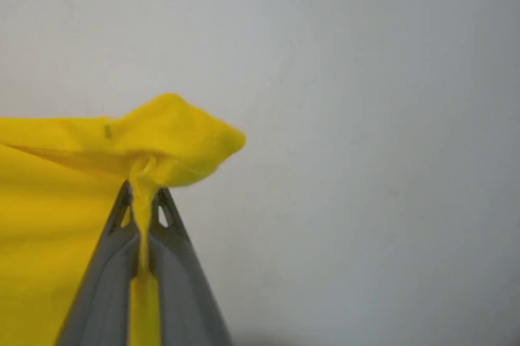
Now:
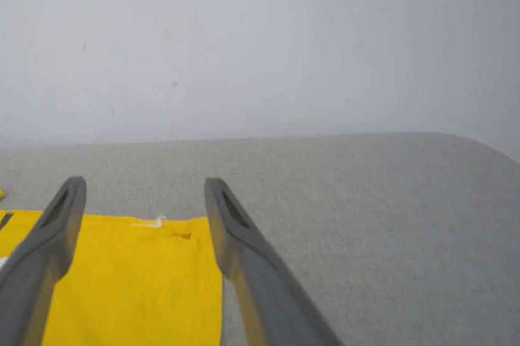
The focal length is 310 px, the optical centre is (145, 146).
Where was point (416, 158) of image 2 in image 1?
out of view
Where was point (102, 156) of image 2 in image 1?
out of view
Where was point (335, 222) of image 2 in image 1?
out of view
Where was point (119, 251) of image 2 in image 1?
out of view
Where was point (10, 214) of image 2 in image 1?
out of view
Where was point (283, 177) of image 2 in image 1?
out of view
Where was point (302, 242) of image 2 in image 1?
out of view
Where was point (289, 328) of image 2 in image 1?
on the gripper
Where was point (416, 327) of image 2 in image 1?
out of view
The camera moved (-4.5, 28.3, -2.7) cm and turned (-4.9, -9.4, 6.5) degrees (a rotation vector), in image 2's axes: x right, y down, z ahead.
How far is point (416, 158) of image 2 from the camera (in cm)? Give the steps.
Match in image 1: out of view, so can't triangulate
Depth by eye ≈ 37.4 cm
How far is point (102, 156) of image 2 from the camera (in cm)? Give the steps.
Match in image 1: out of view, so can't triangulate
Depth by eye ≈ 44.7 cm
